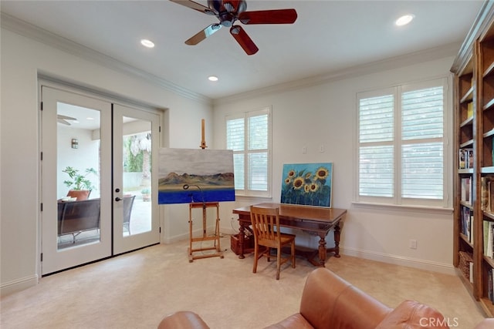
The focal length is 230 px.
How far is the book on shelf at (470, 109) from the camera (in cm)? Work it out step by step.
Edge pixels: (470, 102), (470, 117)
Real size ≈ 18.8 cm
Size in the image = 117 − 102 = 15 px
Distance from the camera = focal length × real size / size in the image = 230 × 18.8 / 15 = 288.3 cm
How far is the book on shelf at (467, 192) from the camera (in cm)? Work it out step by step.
Edge pixels: (466, 177), (466, 203)
Real size ≈ 30.4 cm
Size in the image = 203 − 177 = 26 px
Distance from the camera = focal length × real size / size in the image = 230 × 30.4 / 26 = 268.9 cm
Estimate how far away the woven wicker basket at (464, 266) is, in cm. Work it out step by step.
Edge pixels: (470, 253), (469, 282)
Real size ≈ 32.5 cm
Size in the image = √((470 − 469)² + (282 − 253)²) = 29 px
Distance from the camera = focal length × real size / size in the image = 230 × 32.5 / 29 = 257.8 cm
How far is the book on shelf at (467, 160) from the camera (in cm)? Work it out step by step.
Edge pixels: (466, 148), (466, 169)
Real size ≈ 23.7 cm
Size in the image = 169 − 148 = 21 px
Distance from the camera = focal length × real size / size in the image = 230 × 23.7 / 21 = 259.6 cm
